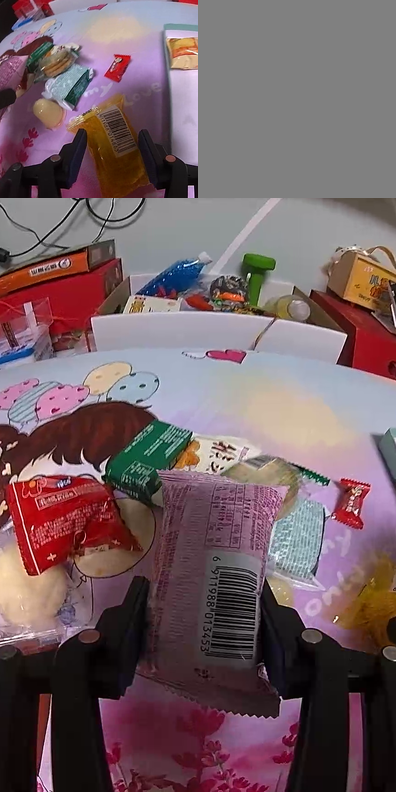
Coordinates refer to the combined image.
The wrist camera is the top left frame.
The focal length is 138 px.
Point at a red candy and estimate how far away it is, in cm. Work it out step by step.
Pixel: (118, 68)
Edges: (111, 80), (124, 54)
Size in the image = √((124 − 111)² + (80 − 54)²) = 29 px
Real size ≈ 4.2 cm
Distance from the camera = focal length × real size ÷ size in the image = 138 × 4.2 ÷ 29 = 20.0 cm
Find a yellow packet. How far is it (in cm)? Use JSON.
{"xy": [115, 139], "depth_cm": 11.1}
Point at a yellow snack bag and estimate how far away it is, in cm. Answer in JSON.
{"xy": [197, 53], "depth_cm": 15.0}
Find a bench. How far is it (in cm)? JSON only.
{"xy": [131, 32], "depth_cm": 24.1}
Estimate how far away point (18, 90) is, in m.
0.233
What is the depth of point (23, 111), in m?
0.208
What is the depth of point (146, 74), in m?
0.190
